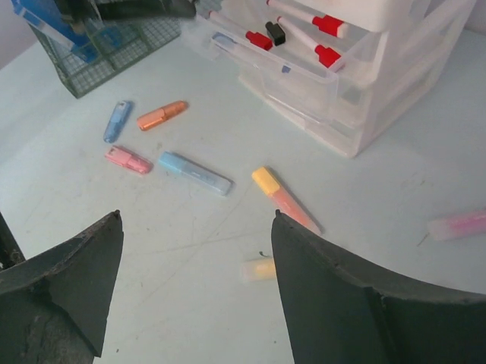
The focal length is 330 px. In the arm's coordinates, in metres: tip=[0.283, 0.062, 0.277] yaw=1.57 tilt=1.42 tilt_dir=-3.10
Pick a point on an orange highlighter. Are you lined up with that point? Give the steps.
Orange highlighter: pixel (149, 120)
Going straight down, the gripper lands at: (257, 310)
Gap right in the picture ≈ -0.149 m
Gap up in the picture ≈ 0.299 m
Picture right, in the arm's axes = (cos(yaw), sin(yaw)) = (cos(1.57), sin(1.57)) = (0.001, 1.000)
Picture up, in the arm's axes = (-sin(yaw), cos(yaw)) = (-1.000, 0.001)
Move = gap right × picture right + gap up × picture up = -0.149 × (0.001, 1.000) + 0.299 × (-1.000, 0.001) = (-0.299, -0.149) m
New position = tip + move = (0.283, 0.062) + (-0.299, -0.149) = (-0.016, -0.087) m
Distance to move = √((-0.299)² + (-0.149)²) = 0.334 m
Lined up (within 0.02 m)? 0.334 ≥ 0.02, so no
